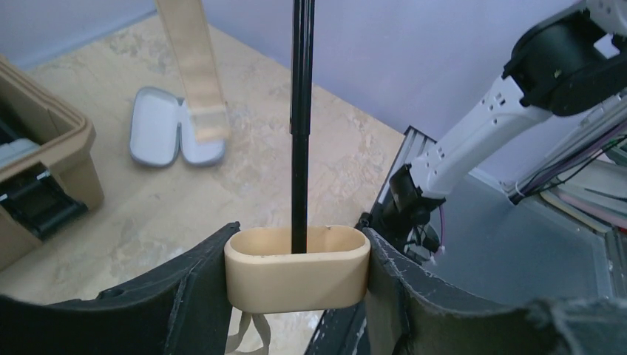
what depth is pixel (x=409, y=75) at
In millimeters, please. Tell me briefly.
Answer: Pixel (x=409, y=75) has a depth from the camera of 732 millimeters.
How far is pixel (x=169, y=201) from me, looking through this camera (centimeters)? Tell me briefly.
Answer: From the viewpoint of this photo, pixel (x=169, y=201) is 52.9 centimeters away.
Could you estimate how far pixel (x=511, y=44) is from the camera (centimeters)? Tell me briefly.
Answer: Pixel (x=511, y=44) lies at roughly 61.0 centimeters from the camera.
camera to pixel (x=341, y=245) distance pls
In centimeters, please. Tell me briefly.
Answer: Pixel (x=341, y=245) is at a depth of 13.4 centimeters.
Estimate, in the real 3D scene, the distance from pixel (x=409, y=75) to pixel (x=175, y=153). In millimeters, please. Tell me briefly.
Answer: The estimated distance from pixel (x=175, y=153) to pixel (x=409, y=75) is 533 millimeters.
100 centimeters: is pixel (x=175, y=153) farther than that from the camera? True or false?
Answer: False.
